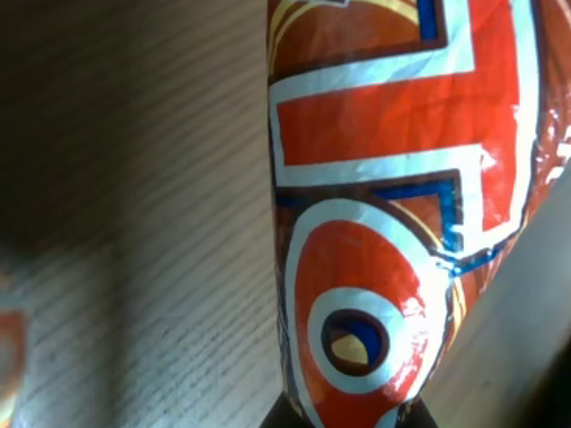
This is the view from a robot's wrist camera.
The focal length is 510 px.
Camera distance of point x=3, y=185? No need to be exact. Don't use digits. Eleven centimetres
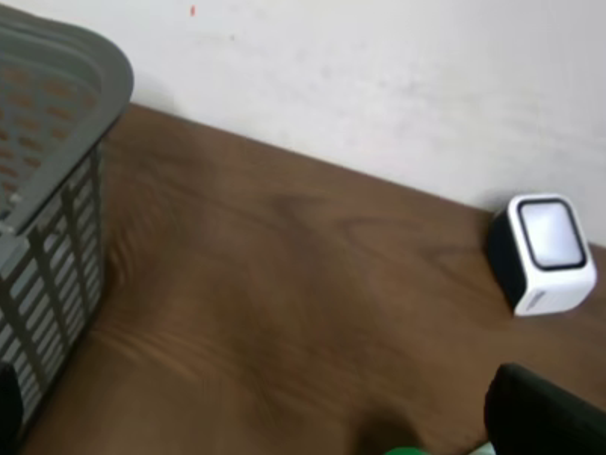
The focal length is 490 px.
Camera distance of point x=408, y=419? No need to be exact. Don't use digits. Fifty centimetres
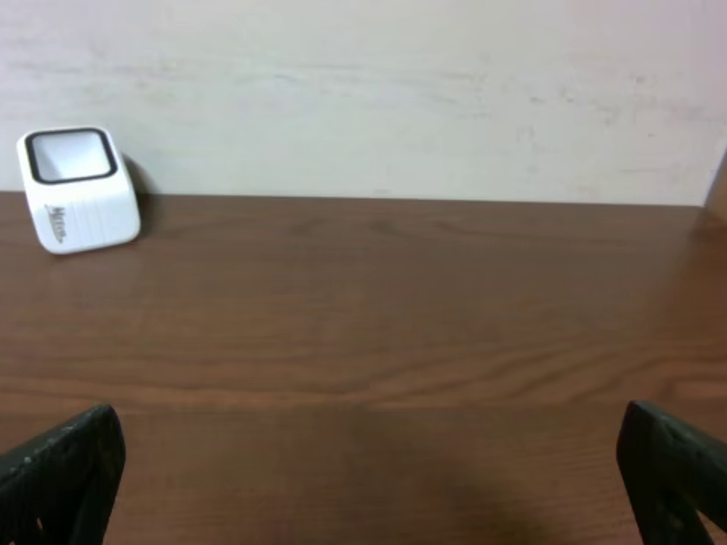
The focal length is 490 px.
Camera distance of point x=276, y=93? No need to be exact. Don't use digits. Fifty-five centimetres
